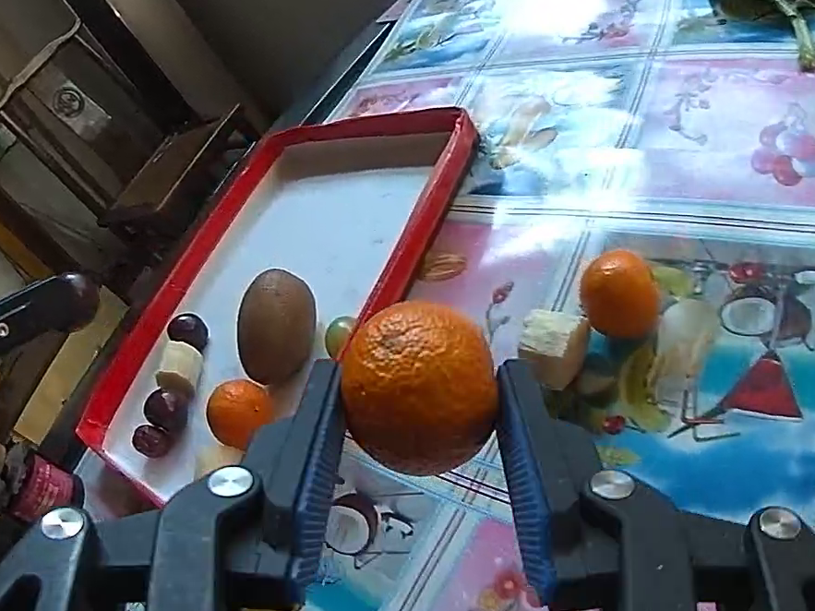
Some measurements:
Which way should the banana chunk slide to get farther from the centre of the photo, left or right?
Right.
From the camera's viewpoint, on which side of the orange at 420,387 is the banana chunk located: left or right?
Right.
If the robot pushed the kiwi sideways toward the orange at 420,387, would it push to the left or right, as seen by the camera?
Right.
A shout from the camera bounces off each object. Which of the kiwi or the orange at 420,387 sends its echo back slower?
The kiwi.
